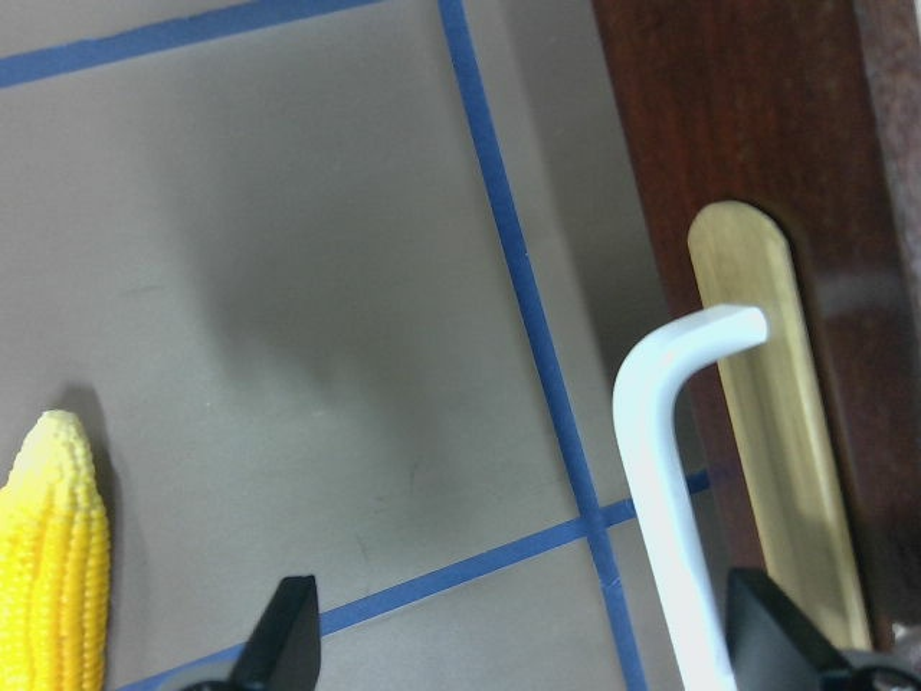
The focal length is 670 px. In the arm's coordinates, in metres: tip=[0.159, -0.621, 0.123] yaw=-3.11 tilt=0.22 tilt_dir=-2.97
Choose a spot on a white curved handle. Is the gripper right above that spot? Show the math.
White curved handle: pixel (688, 344)
Spot straight below the gripper: (429, 459)
Error right in the picture ~ 0.035 m
Error up in the picture ~ 0.059 m
Picture right, in the arm's axes = (cos(yaw), sin(yaw)) = (cos(-3.11), sin(-3.11)) = (-1.000, -0.032)
Picture up, in the arm's axes = (-sin(yaw), cos(yaw)) = (0.032, -1.000)
Move = error right * picture right + error up * picture up = 0.035 * (-1.000, -0.032) + 0.059 * (0.032, -1.000) = (-0.033, -0.060) m
Goal = tip + move = (0.159, -0.621) + (-0.033, -0.060) = (0.126, -0.681) m
Length of the move = sqrt((-0.033)**2 + (-0.060)**2) = 0.068 m
Lined up (within 0.02 m)? 0.068 >= 0.02, so no
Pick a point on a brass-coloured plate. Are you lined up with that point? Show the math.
Brass-coloured plate: pixel (740, 252)
Spot straight below the gripper: (429, 459)
Error right in the picture ~ 0.048 m
Error up in the picture ~ 0.079 m
Picture right, in the arm's axes = (cos(yaw), sin(yaw)) = (cos(-3.11), sin(-3.11)) = (-1.000, -0.032)
Picture up, in the arm's axes = (-sin(yaw), cos(yaw)) = (0.032, -1.000)
Move = error right * picture right + error up * picture up = 0.048 * (-1.000, -0.032) + 0.079 * (0.032, -1.000) = (-0.045, -0.081) m
Goal = tip + move = (0.159, -0.621) + (-0.045, -0.081) = (0.114, -0.702) m
Length of the move = sqrt((-0.045)**2 + (-0.081)**2) = 0.093 m
Lined up (within 0.02 m)? 0.093 >= 0.02, so no
